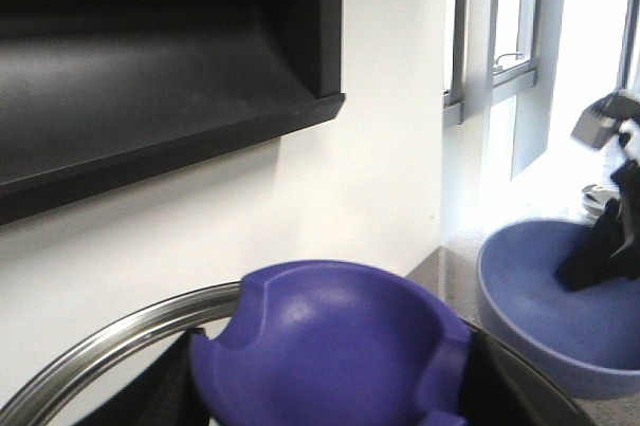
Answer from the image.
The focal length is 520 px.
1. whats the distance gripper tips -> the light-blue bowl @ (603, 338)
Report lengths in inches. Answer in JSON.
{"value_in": 14.3}
